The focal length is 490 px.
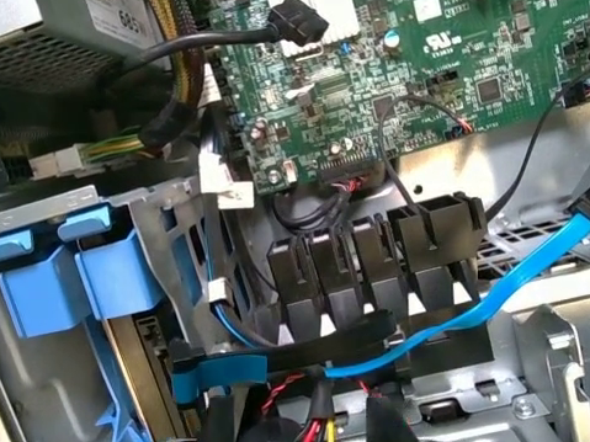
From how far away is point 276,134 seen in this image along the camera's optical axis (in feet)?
0.953

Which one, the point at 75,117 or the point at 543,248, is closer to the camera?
the point at 543,248

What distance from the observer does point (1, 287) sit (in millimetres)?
167

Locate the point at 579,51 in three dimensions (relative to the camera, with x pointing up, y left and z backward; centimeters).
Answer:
(9.3, -15.5, -27.4)

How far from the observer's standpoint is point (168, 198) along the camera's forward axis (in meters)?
0.199

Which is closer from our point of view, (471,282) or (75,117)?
(471,282)

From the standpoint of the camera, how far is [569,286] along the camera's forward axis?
0.220m

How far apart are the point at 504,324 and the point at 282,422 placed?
0.360 ft

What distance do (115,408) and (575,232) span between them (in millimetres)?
205

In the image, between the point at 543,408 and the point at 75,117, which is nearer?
the point at 543,408

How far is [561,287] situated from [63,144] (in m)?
0.244

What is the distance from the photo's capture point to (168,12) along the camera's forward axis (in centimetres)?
20.4

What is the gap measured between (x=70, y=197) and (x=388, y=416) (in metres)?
0.122

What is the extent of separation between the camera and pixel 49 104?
228 millimetres

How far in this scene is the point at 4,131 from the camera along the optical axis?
0.636 ft

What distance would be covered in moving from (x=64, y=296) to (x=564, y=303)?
0.209 metres

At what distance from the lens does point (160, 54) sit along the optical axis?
0.203 m

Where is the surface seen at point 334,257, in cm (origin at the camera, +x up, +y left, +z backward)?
(-1.7, -1.8, -22.6)

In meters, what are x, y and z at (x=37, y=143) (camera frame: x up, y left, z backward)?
(0.036, 0.118, -0.214)

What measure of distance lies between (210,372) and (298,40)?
0.517 feet

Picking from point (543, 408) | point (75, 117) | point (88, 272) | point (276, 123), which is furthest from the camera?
point (276, 123)

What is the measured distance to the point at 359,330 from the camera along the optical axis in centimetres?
16.1

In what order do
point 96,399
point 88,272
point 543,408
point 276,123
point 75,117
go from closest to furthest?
1. point 88,272
2. point 543,408
3. point 96,399
4. point 75,117
5. point 276,123
